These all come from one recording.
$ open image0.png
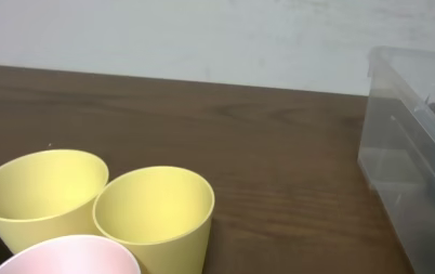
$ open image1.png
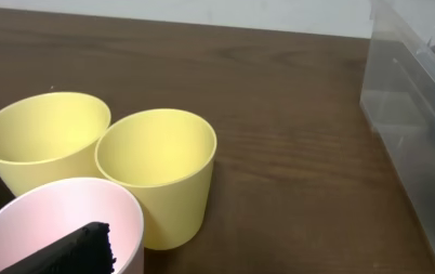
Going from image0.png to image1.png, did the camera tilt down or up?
down
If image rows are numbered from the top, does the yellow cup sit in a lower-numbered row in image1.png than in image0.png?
yes
